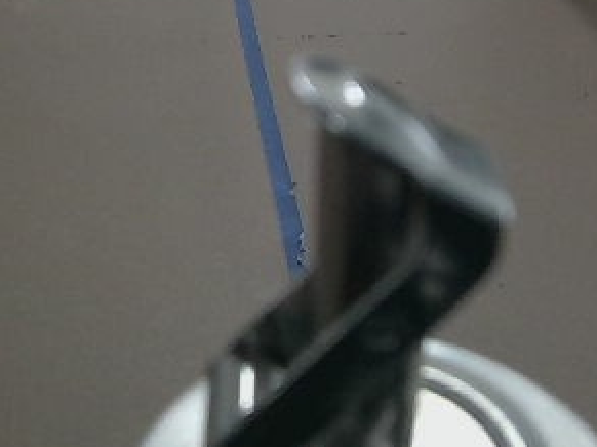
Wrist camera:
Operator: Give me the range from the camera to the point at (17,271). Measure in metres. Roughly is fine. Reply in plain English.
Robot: The estimated depth of the point at (17,271) from the camera is 0.38 m.
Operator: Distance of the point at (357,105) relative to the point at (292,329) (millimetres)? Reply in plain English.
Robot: The point at (292,329) and the point at (357,105) are 45 mm apart.
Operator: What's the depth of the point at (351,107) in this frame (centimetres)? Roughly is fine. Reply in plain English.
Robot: In this image, the depth of the point at (351,107) is roughly 15 cm.
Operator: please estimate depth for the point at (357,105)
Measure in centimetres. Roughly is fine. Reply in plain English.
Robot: In camera coordinates, the point at (357,105) has a depth of 15 cm.
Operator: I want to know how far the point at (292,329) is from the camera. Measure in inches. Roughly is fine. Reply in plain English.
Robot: In this image, the depth of the point at (292,329) is roughly 7 in.
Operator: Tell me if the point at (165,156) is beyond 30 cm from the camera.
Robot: yes
